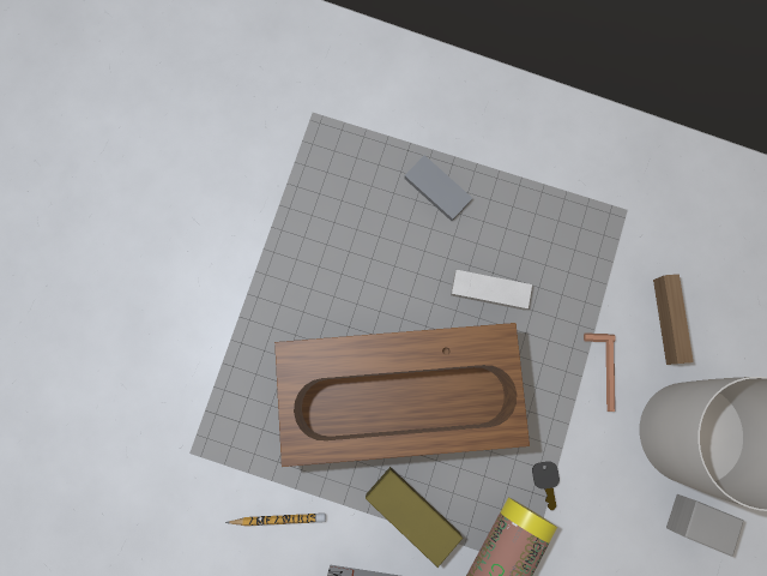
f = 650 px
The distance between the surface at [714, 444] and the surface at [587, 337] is 14.7cm.
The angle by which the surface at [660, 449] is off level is 88 deg.
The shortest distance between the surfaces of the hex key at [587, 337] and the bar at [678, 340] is 4.7cm.
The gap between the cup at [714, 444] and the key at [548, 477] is 8.2cm.
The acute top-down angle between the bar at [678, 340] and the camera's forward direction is 7 deg.
